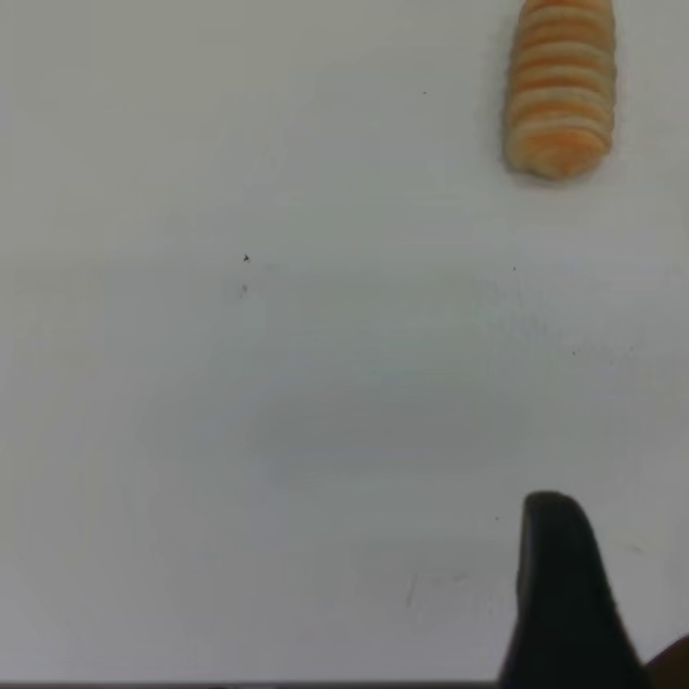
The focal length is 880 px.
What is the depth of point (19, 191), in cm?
53.4
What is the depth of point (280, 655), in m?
0.416
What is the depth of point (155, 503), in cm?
44.9
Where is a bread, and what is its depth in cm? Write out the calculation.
Position in the image: (560, 104)
Edges: (508, 90), (615, 90)
Size in pixels = 615 - 508 = 107 px
Real size ~ 6.3 cm
Distance from the camera = focal length * real size / size in pixels = 880 * 6.3 / 107 = 51.8 cm
